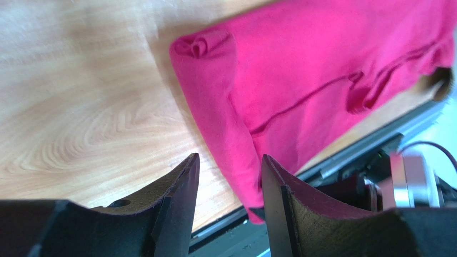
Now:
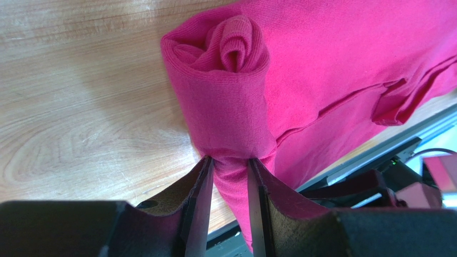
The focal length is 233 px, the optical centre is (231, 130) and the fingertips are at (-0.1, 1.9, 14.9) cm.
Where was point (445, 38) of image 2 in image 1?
[387, 38]
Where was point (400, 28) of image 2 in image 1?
[349, 33]
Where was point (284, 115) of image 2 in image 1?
[269, 101]
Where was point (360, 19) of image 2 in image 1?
[314, 27]
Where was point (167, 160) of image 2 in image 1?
[186, 136]
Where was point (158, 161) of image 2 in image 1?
[181, 136]
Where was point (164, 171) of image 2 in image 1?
[184, 146]
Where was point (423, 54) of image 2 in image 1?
[373, 52]
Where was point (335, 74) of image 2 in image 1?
[306, 69]
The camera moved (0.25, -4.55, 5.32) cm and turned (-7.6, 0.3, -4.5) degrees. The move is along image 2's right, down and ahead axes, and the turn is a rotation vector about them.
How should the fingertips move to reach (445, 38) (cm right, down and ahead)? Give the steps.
In image 1: (387, 38)
Lens distortion: small
Corrected for the turn = (387, 38) rotated by (7.6, -0.3, 4.5) degrees = (403, 14)
Disparity in x = 403 − 445 = -42 px
Pixels from centre = 403 − 231 = 172 px
Depth = (focal length × move right − pixels from centre × move ahead) ÷ disparity = (233 × 0.25 − 172 × 5.32) ÷ (-42) = (58.25 − 915.04) ÷ (-42) = -856.79 ÷ (-42) = 20.4 cm
Right of the camera ≈ 19.0 cm
Down from the camera ≈ -8.2 cm
Offset = (right, down, depth) − fingertips = (19.0, -8.2, 20.4) − (-0.1, 1.9, 14.9) = (19.1, -10.1, 5.5) cm
Between the fingers? no
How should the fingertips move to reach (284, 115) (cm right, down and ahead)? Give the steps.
In image 1: (269, 101)
Lens distortion: small
Corrected for the turn = (269, 101) rotated by (7.6, -0.3, 4.5) degrees = (272, 72)
Disparity in y = 72 − 115 = -43 px
Pixels from centre = 72 − 130 = -58 px
Depth = (focal length × move down − pixels from centre × move ahead) ÷ disparity = (233 × (-4.55) − (-58) × 5.32) ÷ (-43) = (-1060.15 − (-308.56)) ÷ (-43) = -751.59 ÷ (-43) = 17.5 cm
Right of the camera = (x − centre x) × depth ÷ focal length = (284 − 231) × 17.5 ÷ 233 = 4.0 cm
Down from the camera = (y − centre y) × depth ÷ focal length = (115 − 130) × 17.5 ÷ 233 = -1.1 cm
Offset = (right, down, depth) − fingertips = (4.0, -1.1, 17.5) − (-0.1, 1.9, 14.9) = (4.1, -3.0, 2.6) cm
Between the fingers? no
